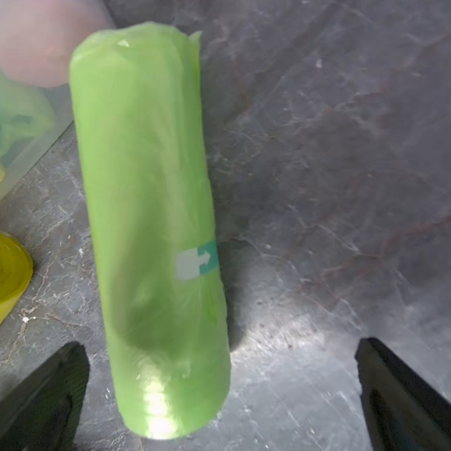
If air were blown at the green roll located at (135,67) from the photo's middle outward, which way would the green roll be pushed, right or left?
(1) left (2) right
1
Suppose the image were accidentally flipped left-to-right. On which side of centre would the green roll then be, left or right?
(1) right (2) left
1
